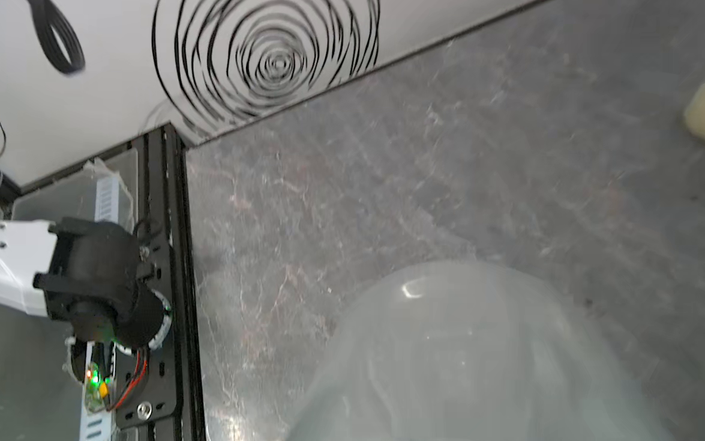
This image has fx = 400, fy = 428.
How much deeper does point (x=228, y=211) sit in the image than point (x=49, y=291)? No need to be exact.
8 inches.
How much deeper does point (x=77, y=86) sit in the image than point (x=336, y=261)? No need to be exact.
3 inches.
How much deeper does point (x=465, y=143) sit in the image than point (x=237, y=307)? No need to be exact.
3 inches.
How far is point (x=77, y=86) from point (x=49, y=291)? No need to be exact.
14 inches.
how far away is point (x=407, y=181) from point (x=228, y=211)
No need to be exact.
8 inches.
